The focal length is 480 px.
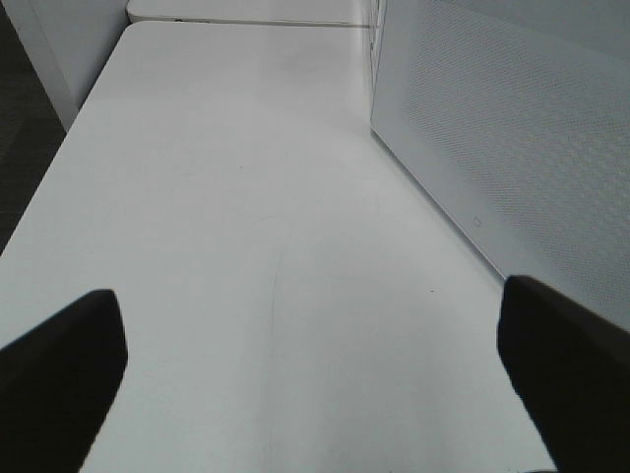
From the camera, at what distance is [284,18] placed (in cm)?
71.8

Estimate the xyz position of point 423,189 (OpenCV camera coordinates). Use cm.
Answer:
(11.2, -2.6, 49.4)

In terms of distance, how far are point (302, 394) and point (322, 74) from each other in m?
0.414

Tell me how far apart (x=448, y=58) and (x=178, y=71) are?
1.235 ft

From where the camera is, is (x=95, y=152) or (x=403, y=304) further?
(x=95, y=152)

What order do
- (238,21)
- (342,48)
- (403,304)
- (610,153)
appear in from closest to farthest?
(610,153) → (403,304) → (342,48) → (238,21)

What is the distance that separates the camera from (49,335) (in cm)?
9.4

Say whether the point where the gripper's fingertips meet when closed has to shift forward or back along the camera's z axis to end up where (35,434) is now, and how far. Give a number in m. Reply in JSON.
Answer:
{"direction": "back", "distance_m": 0.035}

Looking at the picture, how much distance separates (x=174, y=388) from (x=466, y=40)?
1.084 ft

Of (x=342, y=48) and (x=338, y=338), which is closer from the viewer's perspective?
(x=338, y=338)

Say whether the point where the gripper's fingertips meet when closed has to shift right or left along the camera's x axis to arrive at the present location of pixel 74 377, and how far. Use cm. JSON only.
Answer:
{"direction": "left", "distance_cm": 4.8}

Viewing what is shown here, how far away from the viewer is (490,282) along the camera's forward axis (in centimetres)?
42.0

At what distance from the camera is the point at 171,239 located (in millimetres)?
447

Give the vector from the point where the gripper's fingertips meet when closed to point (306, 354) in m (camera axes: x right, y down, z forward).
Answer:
(-0.005, 0.075, 0.253)

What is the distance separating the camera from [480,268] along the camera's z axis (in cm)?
42.9

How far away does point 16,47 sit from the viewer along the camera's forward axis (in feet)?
6.715

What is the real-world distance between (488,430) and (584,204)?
0.166 m

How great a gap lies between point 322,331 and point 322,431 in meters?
0.075

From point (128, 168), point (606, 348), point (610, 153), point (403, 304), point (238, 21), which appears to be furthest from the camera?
point (238, 21)

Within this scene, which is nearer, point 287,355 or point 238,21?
point 287,355

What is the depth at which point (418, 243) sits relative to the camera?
0.447 metres

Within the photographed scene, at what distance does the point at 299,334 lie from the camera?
38.5cm

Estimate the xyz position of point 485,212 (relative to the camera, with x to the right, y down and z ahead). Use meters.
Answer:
(0.144, -0.002, 0.406)

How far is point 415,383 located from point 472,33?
256 mm

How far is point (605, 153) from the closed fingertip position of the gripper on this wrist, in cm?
24.4

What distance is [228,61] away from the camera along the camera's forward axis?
644mm

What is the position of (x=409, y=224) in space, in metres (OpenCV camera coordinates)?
(0.091, 0.009, 0.462)
